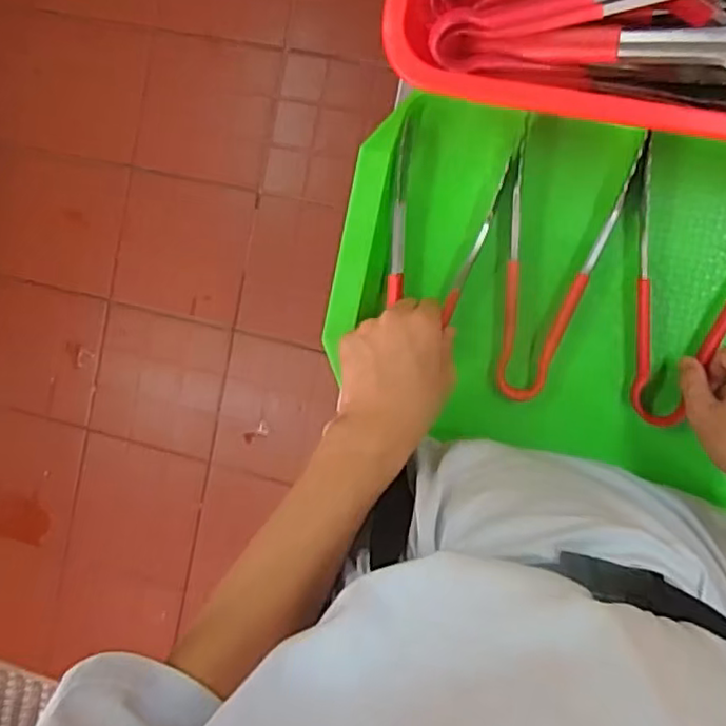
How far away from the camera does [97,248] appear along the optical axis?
4.692 feet

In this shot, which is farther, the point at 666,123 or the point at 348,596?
the point at 666,123

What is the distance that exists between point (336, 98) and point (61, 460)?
1011mm

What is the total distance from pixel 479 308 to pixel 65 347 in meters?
1.195

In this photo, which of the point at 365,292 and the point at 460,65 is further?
the point at 365,292

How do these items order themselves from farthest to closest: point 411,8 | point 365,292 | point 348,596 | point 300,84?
1. point 300,84
2. point 365,292
3. point 411,8
4. point 348,596

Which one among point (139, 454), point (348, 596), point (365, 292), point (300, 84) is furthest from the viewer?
point (139, 454)

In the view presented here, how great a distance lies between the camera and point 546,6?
1.381 ft

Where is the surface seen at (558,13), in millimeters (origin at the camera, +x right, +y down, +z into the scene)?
(131, -235, 421)

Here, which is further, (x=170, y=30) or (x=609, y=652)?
(x=170, y=30)

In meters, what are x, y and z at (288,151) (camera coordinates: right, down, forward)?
(-0.157, -0.447, 1.356)

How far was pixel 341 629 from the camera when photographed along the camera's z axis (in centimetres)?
33.0

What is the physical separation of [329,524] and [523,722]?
0.172 m

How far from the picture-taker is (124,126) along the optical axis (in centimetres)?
136.7

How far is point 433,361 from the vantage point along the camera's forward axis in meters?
0.475

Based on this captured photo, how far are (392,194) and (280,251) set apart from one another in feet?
2.909

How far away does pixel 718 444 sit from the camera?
449 mm

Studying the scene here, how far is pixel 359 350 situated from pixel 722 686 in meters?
0.280

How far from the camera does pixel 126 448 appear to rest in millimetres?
1515

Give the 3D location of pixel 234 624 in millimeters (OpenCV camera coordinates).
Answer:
(-74, 149, 403)

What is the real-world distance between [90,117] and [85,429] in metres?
0.686

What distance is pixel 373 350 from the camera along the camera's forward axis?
1.552 ft

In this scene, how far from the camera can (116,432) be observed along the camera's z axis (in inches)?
59.53
